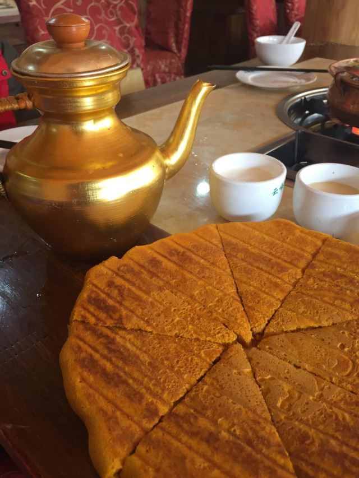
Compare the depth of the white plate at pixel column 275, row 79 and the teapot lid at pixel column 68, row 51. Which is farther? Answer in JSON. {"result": "white plate"}
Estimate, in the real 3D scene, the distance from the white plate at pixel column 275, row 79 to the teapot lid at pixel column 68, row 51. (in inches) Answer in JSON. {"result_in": 24.4}
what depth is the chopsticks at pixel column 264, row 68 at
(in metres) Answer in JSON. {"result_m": 1.156}
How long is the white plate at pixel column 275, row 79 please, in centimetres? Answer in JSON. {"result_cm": 13.9}
